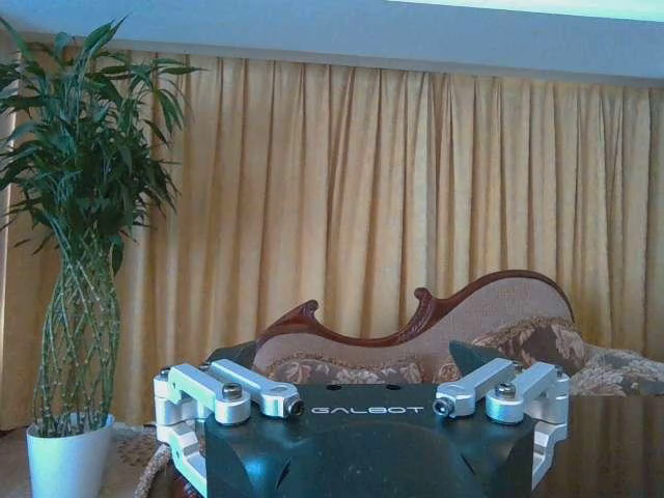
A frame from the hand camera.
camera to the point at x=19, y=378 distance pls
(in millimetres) ~2421 mm
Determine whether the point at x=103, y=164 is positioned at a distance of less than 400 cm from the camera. yep
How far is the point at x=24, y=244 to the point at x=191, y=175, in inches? ~42.3 in
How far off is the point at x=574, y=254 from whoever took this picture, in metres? ~2.747 m
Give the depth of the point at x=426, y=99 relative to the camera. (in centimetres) ~263.8 cm
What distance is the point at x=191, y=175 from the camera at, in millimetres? ~2520 mm
